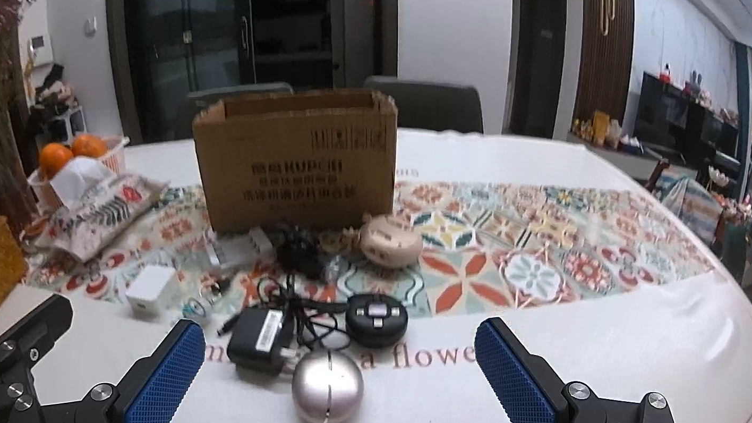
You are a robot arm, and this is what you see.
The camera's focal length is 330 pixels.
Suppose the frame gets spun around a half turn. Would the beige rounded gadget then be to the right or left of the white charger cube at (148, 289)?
left

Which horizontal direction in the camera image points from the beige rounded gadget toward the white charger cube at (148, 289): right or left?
left

